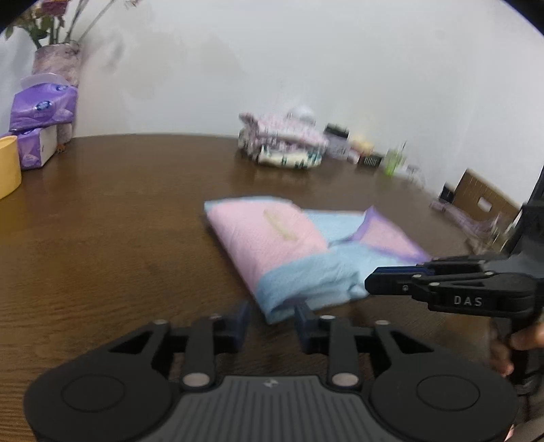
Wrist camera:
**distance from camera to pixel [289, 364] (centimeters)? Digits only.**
16.5

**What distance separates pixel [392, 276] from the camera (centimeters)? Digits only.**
20.0

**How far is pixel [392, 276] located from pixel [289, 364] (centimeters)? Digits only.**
11.4

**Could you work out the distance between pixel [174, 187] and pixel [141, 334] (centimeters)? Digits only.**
29.3

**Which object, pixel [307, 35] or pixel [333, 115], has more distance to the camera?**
pixel [333, 115]

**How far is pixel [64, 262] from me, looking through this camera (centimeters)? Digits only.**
17.3

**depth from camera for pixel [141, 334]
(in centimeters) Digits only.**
8.3

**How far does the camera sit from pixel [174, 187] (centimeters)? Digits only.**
33.5

